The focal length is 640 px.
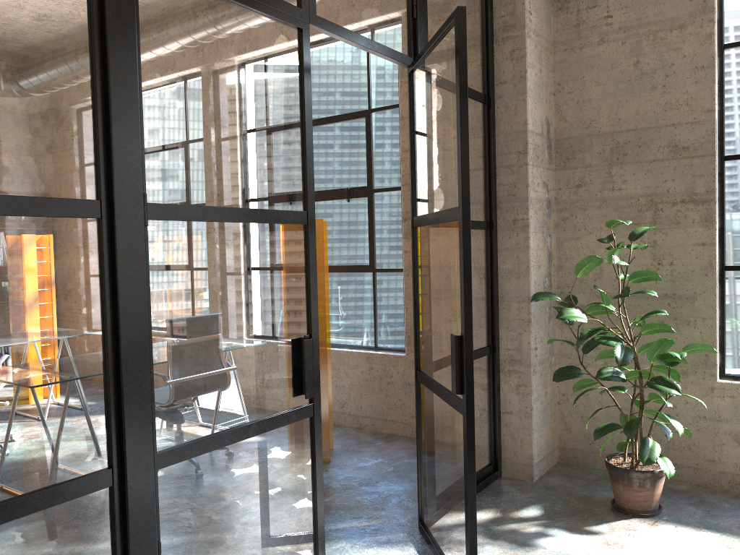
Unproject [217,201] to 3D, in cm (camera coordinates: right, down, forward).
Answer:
(-51, -25, 214)

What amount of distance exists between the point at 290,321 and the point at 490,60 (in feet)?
7.44

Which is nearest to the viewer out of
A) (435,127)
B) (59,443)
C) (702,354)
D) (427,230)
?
(59,443)

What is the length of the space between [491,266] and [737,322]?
1.42m

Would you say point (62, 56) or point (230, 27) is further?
point (230, 27)

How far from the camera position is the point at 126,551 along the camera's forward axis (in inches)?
72.3

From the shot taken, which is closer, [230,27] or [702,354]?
[230,27]

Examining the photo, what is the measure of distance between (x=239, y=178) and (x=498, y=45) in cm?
229

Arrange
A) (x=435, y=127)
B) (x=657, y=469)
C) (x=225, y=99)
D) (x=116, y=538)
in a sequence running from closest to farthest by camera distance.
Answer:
(x=116, y=538)
(x=225, y=99)
(x=435, y=127)
(x=657, y=469)

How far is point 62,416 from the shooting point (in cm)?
170

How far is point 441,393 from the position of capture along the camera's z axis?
275 cm

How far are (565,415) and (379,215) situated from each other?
201cm

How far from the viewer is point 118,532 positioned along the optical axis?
5.99 feet

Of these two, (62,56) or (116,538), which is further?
(116,538)

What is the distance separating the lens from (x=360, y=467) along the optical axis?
13.8 ft

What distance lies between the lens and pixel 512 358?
3895 millimetres

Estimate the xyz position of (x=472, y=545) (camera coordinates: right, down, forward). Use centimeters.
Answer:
(39, 102, 245)

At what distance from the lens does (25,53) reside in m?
1.62

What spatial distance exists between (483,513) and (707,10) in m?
3.05

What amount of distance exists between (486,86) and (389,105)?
123 cm

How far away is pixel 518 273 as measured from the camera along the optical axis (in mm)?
3847

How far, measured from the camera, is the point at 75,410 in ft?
5.69

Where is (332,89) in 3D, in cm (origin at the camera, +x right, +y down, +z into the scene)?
(-31, -154, 523)
